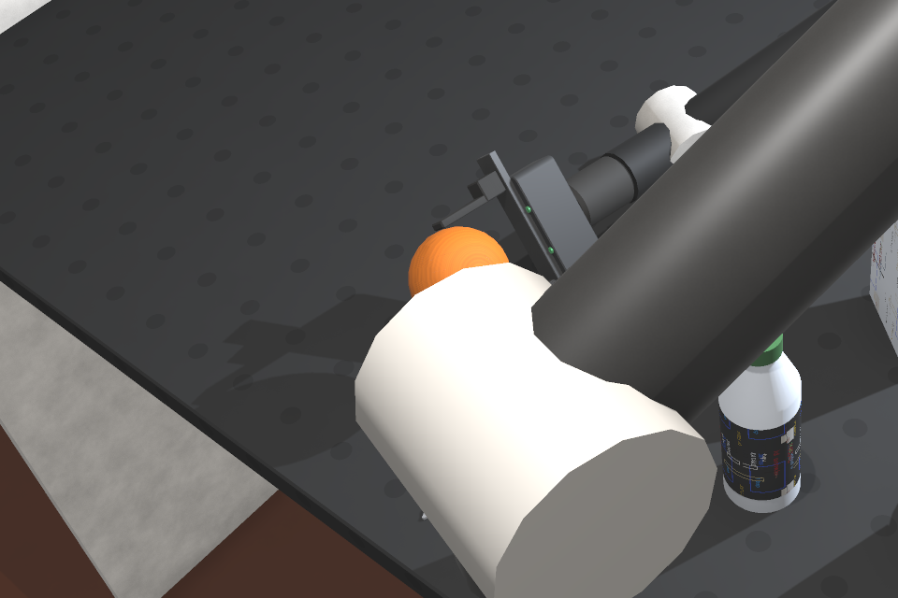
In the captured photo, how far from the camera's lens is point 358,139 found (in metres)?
1.294

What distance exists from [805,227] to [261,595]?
171.0cm

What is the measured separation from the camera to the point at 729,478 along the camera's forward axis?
3.080 ft

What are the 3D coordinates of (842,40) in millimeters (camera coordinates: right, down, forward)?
(147, -97, 523)

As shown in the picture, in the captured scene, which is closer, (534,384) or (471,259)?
(534,384)

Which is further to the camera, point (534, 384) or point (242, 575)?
point (242, 575)

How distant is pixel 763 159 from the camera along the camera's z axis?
51.7cm

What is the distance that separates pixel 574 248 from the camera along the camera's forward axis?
1018mm

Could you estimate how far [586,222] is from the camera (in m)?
1.024

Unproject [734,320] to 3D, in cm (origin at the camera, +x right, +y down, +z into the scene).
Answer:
(10.6, 0.8, 51.9)

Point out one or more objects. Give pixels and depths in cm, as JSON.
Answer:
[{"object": "bottle", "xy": [762, 434], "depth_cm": 88.1}]

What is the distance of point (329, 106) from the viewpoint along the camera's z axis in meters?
1.336

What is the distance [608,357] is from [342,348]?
0.616m

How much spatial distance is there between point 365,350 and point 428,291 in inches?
22.06

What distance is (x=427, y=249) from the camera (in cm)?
97.2

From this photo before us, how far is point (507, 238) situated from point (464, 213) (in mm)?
178

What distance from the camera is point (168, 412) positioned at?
197.6 cm

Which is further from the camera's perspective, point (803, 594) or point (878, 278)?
point (878, 278)
